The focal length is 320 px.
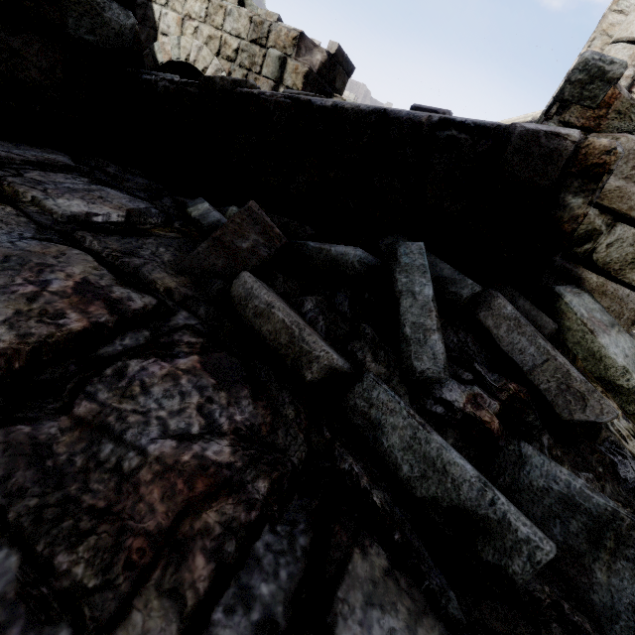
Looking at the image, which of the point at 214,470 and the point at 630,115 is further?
the point at 630,115

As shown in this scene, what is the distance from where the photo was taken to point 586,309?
5.91 feet

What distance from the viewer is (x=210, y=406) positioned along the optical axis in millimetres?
1116

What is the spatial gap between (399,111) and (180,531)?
6.95 ft

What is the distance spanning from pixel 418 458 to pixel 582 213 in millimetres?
1379

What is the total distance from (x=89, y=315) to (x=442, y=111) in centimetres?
287

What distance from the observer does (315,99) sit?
81.4 inches

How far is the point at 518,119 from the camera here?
1278cm

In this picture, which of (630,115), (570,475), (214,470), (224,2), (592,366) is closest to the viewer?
(214,470)

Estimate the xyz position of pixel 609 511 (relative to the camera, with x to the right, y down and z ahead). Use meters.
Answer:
(0.88, 0.59, 0.96)

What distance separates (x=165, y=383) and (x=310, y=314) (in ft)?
2.46

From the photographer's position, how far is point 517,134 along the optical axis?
147 cm

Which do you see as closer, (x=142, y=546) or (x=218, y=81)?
(x=142, y=546)

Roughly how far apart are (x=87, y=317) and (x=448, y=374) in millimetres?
1459

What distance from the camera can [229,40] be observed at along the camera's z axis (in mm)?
7113

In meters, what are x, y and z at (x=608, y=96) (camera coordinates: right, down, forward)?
(1.94, -1.47, 2.11)

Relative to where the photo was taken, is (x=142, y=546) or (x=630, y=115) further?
(x=630, y=115)

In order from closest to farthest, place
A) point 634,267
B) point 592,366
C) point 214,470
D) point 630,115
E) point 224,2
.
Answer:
point 214,470, point 592,366, point 634,267, point 630,115, point 224,2

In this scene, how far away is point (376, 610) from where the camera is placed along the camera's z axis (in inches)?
30.8

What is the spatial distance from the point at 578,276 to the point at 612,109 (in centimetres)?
117

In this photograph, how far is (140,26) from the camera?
7898mm

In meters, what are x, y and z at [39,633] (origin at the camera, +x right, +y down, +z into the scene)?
(-0.49, 0.55, 0.55)

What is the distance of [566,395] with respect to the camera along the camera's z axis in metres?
1.29
